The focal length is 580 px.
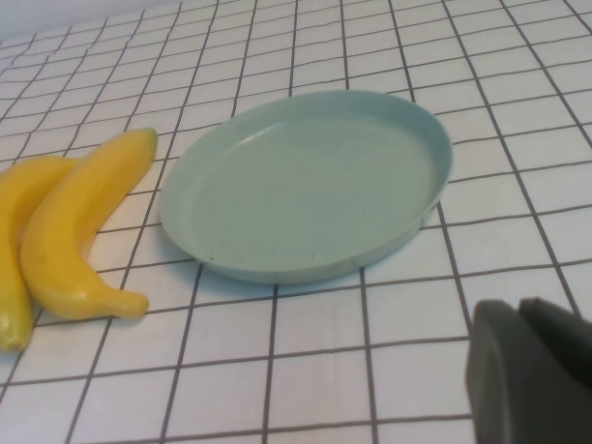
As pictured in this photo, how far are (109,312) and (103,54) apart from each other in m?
0.448

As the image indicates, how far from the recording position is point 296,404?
0.918ft

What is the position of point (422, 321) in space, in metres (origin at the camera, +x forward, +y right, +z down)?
(0.302, 0.065, 0.051)

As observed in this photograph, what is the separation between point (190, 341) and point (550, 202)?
0.225 meters

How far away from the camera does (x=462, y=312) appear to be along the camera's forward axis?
301 millimetres

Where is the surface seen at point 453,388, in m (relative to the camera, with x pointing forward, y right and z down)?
(0.269, 0.072, 0.076)

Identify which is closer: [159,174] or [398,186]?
[398,186]

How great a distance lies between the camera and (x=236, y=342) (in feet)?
1.042

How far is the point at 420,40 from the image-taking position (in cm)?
55.3

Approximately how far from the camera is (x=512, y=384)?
3.04 inches

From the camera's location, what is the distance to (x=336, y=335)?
30.7 centimetres

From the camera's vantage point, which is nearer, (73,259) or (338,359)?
(338,359)

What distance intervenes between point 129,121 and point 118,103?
46 millimetres

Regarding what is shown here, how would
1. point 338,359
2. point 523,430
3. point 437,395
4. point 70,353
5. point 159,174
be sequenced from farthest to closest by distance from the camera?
point 159,174 → point 70,353 → point 338,359 → point 437,395 → point 523,430

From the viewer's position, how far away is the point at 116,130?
54.1 cm

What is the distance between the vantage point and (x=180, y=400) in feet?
0.971

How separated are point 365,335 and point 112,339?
0.147 metres

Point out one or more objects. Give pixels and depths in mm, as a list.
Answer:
- blue-green plate [305,186]: 408 mm
